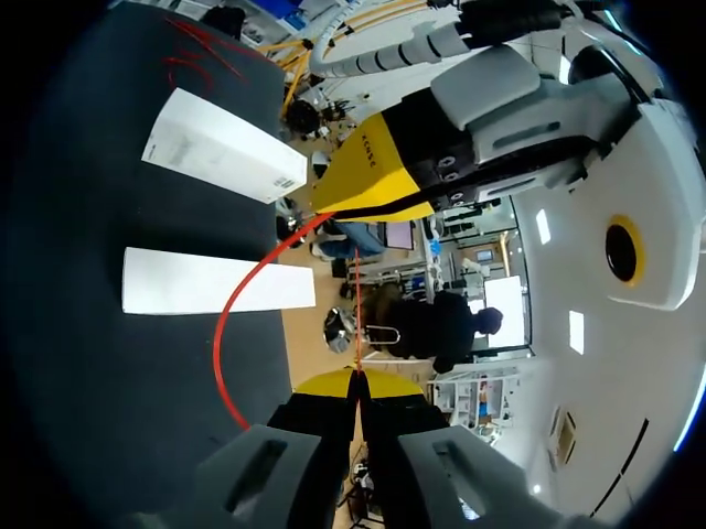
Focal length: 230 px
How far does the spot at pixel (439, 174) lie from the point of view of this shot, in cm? 7.4 cm
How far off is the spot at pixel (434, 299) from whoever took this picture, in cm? 159.2 cm
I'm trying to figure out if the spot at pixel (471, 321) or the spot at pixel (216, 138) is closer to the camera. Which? the spot at pixel (216, 138)
